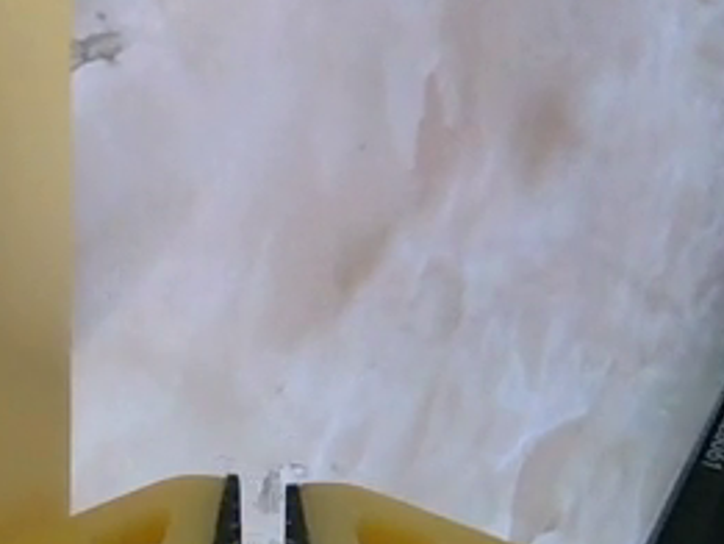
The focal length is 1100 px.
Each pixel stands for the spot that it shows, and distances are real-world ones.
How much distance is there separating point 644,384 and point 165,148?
0.196 m

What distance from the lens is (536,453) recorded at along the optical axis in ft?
0.748

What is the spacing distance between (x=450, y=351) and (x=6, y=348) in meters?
0.095

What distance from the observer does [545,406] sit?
0.741 feet

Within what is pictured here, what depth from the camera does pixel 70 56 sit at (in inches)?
3.92

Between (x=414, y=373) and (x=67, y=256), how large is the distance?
80 mm

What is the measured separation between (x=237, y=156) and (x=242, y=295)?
1.7 cm

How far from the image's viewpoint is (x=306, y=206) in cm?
13.9

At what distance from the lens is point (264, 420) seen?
0.141 metres

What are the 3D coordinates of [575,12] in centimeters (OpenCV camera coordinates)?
(3.9, -4.7, 19.9)

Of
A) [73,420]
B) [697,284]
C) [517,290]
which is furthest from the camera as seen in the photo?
[697,284]

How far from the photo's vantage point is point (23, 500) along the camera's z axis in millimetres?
108

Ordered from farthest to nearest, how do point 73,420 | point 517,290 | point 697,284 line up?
point 697,284 > point 517,290 > point 73,420

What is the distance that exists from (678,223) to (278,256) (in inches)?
6.70

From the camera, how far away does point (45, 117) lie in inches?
3.88

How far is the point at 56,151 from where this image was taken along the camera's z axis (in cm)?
10.1

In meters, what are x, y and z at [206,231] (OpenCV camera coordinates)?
(-0.018, -0.005, 0.123)

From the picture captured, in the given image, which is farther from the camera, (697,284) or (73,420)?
(697,284)

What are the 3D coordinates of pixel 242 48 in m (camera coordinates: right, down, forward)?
(-0.013, -0.025, 0.121)

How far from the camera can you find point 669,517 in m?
0.329

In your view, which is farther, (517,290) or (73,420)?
(517,290)

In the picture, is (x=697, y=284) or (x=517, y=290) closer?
(x=517, y=290)
